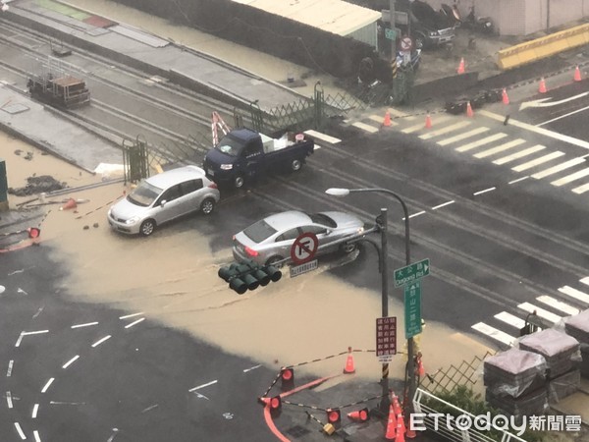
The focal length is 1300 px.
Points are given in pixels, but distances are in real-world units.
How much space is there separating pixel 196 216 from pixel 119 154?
667cm

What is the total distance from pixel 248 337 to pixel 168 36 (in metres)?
28.3

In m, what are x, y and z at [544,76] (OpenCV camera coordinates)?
(10.55, -6.11, 54.97)

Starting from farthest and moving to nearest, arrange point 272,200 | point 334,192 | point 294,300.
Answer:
point 272,200 → point 294,300 → point 334,192

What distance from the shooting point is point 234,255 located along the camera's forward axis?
39.2m

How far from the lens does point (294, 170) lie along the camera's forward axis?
151 ft

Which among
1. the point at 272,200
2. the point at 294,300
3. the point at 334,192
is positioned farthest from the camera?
the point at 272,200

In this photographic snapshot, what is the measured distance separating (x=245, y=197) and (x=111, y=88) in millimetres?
13526

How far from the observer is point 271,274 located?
2836cm

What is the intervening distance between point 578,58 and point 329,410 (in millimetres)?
30481

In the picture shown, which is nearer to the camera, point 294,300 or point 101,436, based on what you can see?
point 101,436

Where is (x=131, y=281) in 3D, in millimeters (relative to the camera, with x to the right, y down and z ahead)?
(-4830, 1784, 38469)

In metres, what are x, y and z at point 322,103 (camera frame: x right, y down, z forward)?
(1.07, -4.49, 49.88)

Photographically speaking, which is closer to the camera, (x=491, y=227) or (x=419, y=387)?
(x=419, y=387)

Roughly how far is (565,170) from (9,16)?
3115 cm

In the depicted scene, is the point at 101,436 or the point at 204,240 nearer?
the point at 101,436

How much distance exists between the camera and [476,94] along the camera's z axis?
52.7 m

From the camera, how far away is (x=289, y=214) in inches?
1563

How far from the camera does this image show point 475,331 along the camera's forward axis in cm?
3522

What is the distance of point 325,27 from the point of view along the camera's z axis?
182 ft

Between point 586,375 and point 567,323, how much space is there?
137 centimetres

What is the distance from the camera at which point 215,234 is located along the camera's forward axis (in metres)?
41.5

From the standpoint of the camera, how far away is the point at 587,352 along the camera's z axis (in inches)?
1262
